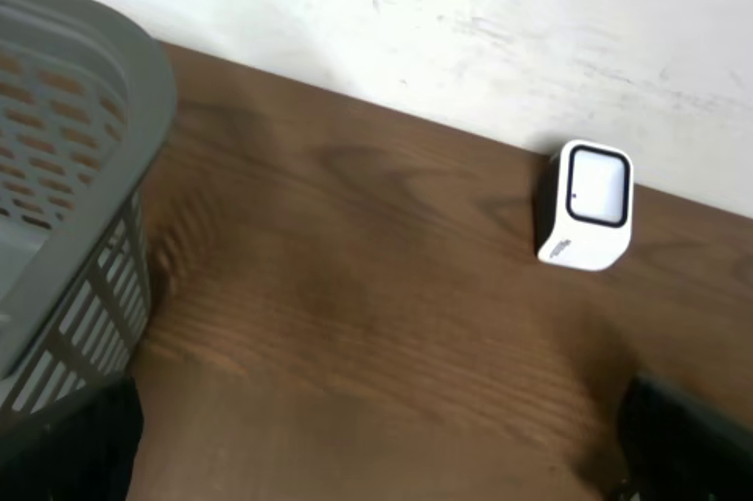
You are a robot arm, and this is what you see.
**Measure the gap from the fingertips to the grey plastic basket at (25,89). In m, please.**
0.333 metres

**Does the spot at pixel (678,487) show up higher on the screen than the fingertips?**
no

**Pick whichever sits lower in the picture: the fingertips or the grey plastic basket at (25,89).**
the fingertips

